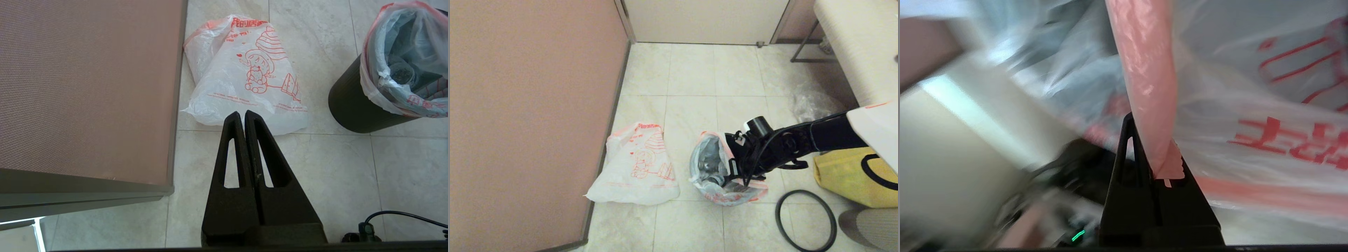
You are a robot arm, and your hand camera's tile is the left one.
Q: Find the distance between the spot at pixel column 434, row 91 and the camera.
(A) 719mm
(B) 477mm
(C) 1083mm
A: (B)
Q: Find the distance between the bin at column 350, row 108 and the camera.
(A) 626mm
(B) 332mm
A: (A)
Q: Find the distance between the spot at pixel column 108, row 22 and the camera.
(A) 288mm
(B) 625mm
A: (A)
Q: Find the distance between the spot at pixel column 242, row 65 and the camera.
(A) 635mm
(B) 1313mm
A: (A)
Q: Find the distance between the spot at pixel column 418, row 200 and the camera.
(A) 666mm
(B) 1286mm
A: (A)
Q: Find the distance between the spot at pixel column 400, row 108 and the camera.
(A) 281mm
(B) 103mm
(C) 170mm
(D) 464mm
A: (D)
